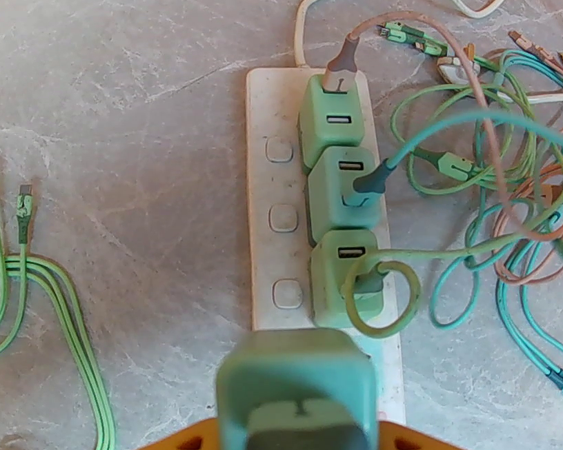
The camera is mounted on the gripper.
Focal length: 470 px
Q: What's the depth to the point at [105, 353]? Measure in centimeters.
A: 25.4 centimeters
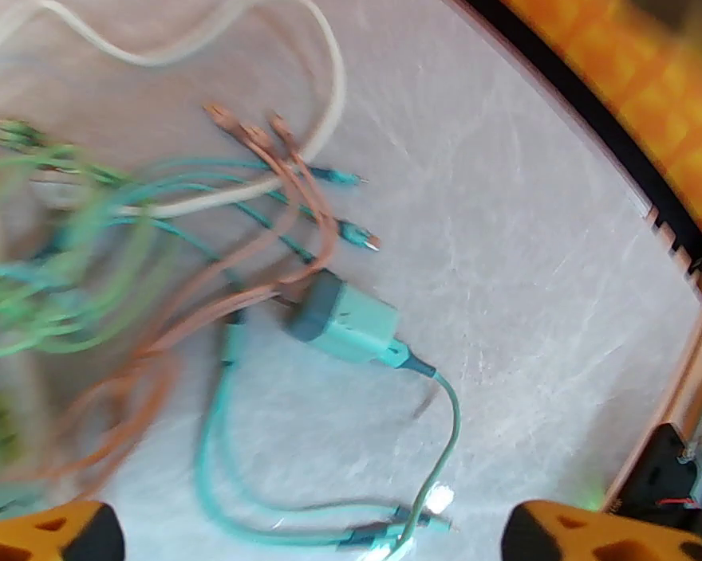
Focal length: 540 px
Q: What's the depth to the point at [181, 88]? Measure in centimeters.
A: 30.6 centimeters
